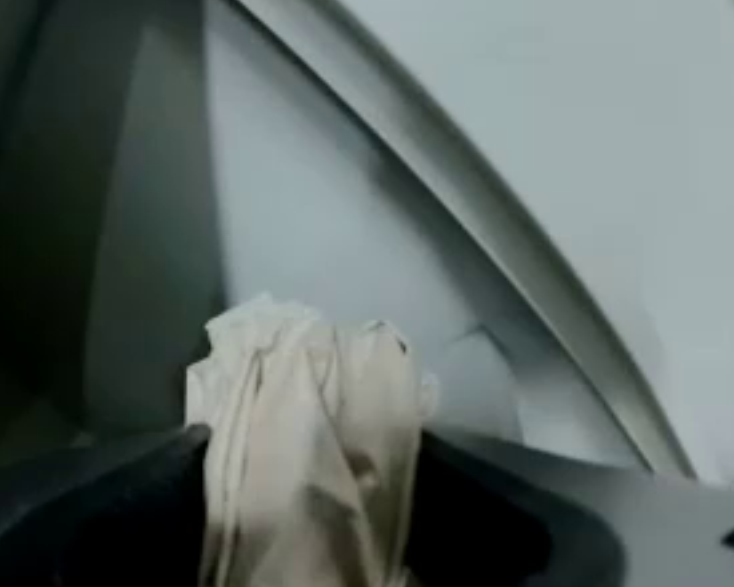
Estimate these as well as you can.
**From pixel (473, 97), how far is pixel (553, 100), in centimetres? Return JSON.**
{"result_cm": 2.3}

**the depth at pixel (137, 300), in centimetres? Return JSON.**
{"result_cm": 21.2}

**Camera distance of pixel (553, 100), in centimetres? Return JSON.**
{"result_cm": 10.2}

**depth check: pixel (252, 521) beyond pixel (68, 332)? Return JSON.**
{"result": false}

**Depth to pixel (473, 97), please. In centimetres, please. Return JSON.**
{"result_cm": 10.1}

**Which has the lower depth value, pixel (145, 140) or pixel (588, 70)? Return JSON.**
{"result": "pixel (588, 70)"}

